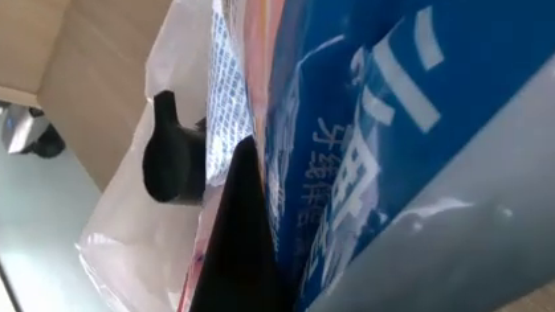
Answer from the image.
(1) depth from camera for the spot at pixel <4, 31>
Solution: ~494 mm
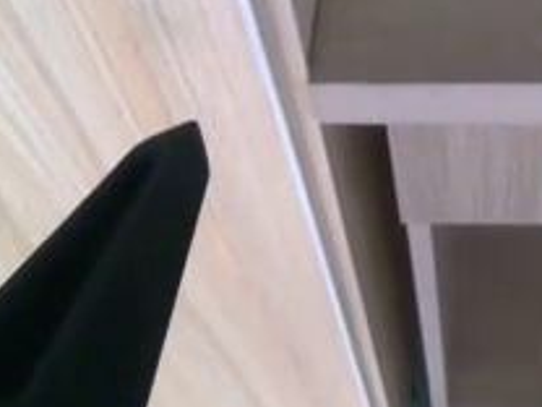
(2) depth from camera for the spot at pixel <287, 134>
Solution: ~381 mm
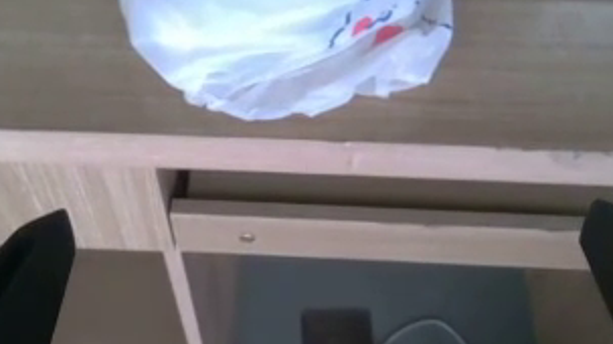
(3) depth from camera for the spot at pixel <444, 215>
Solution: ~487 mm
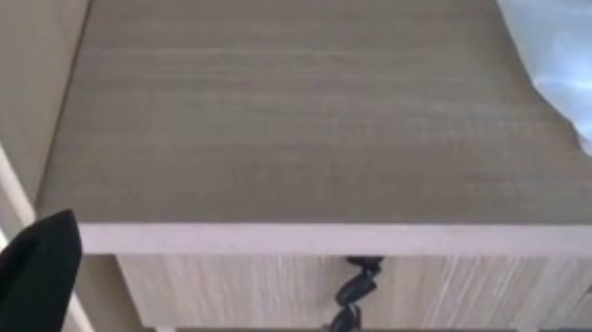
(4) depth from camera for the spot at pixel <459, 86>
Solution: ~423 mm
